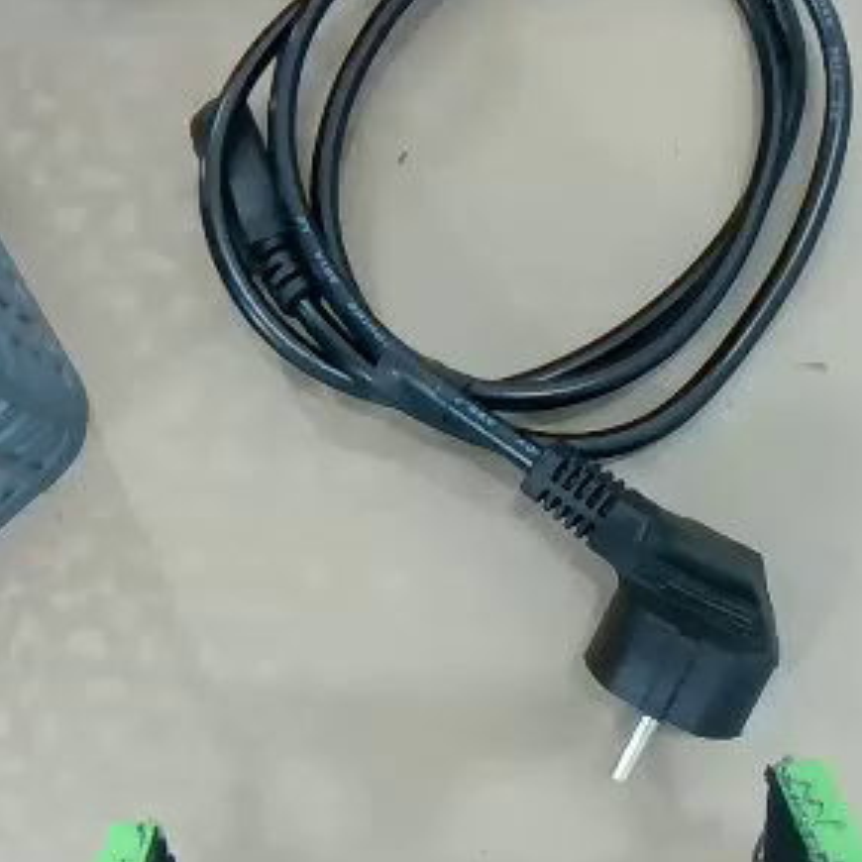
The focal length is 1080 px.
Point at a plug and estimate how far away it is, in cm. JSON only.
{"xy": [682, 646], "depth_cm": 20.6}
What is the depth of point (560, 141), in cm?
26.3
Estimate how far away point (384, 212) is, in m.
0.266
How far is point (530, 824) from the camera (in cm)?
23.7
